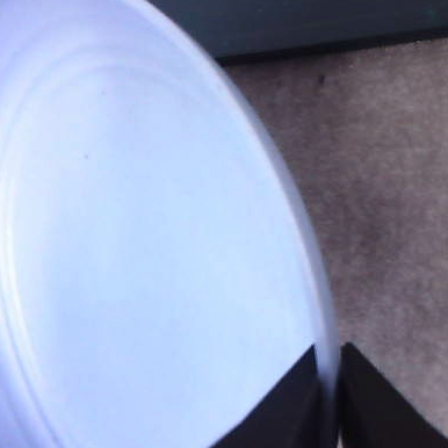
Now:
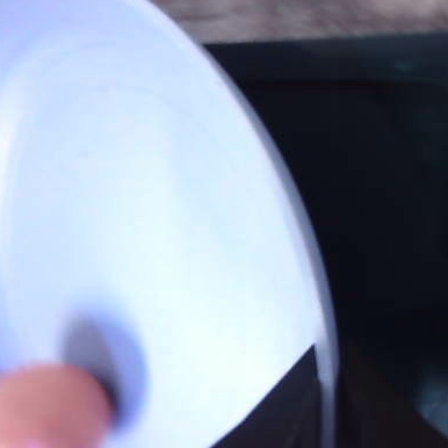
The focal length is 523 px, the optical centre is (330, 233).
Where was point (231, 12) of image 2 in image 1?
out of view
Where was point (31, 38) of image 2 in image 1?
out of view
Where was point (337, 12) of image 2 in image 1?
out of view
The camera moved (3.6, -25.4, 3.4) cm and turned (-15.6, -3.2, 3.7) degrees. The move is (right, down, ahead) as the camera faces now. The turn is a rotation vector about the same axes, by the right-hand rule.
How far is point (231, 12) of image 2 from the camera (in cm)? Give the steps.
Same point in image 1: out of view, so can't triangulate
Depth ≈ 14.0 cm
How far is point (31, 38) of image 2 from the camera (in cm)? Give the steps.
Same point in image 1: out of view, so can't triangulate
Depth ≈ 15.9 cm
